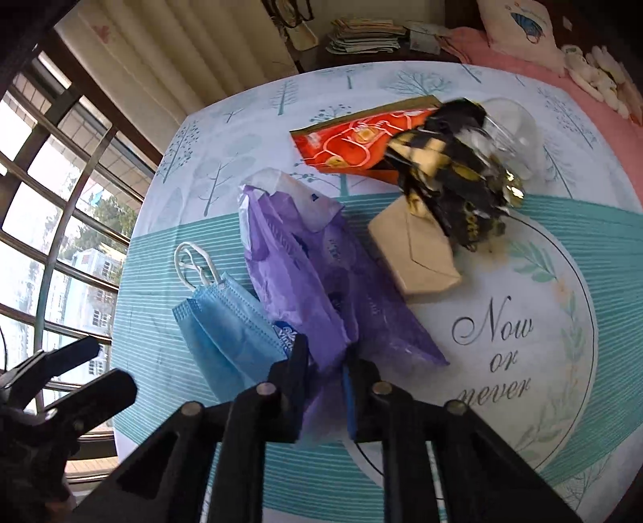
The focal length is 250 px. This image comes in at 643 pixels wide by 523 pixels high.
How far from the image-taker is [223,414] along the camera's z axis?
0.069 meters

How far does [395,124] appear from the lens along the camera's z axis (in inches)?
5.43

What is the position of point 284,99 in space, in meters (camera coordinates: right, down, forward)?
(-0.046, -0.215, 0.239)

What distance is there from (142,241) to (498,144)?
0.351m

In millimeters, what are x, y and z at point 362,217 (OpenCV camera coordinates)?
(27, -40, 162)

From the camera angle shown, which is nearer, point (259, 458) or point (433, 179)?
point (259, 458)

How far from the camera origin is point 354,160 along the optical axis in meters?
0.149

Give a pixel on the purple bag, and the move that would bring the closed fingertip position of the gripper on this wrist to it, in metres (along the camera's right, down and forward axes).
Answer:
(321, 281), offset (-0.001, -0.034, -0.018)

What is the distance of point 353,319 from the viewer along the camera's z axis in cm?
11.0

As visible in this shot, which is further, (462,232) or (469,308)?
(469,308)

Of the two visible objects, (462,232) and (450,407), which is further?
(462,232)

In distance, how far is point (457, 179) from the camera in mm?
85

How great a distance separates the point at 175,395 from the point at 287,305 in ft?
0.461

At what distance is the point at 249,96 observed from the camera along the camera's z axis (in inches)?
10.47

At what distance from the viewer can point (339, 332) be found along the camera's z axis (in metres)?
0.102

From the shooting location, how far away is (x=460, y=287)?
13.1cm

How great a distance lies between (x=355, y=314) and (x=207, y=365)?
9.1 centimetres

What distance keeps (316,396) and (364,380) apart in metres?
0.033
